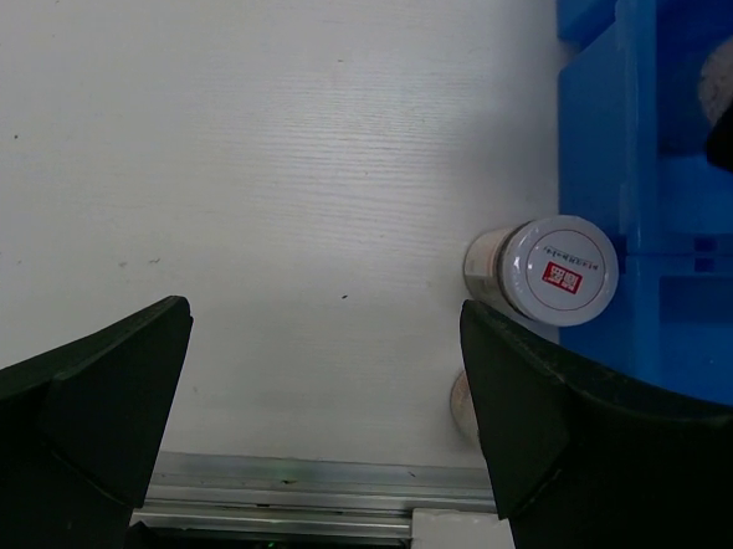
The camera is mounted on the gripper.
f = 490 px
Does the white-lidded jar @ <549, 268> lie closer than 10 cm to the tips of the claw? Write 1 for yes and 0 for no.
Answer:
0
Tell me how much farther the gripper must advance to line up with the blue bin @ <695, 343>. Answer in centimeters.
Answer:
10 cm
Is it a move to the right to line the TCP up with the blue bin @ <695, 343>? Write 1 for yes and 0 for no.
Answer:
1
